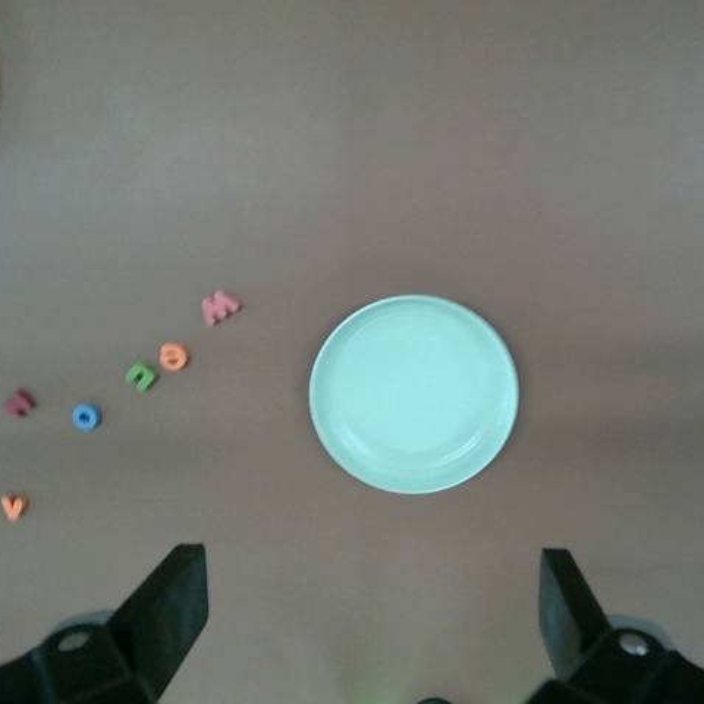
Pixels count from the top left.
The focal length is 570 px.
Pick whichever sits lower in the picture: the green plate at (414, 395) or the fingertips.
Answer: The fingertips.
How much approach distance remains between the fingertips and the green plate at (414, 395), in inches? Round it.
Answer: 16 in.
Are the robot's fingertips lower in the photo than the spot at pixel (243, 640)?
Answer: No.
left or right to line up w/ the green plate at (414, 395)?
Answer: Right.
